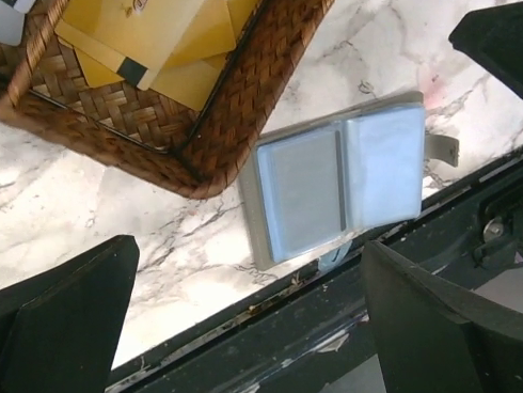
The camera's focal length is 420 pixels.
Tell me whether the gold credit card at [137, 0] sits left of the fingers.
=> yep
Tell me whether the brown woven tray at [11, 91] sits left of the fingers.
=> yep
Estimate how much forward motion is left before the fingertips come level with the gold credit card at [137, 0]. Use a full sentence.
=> The approach-axis offset between the TCP and the gold credit card at [137, 0] is 13.6 cm.
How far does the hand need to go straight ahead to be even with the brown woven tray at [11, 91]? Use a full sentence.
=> The fingertips would draw even with the brown woven tray at [11, 91] after a forward move of 4.2 cm.
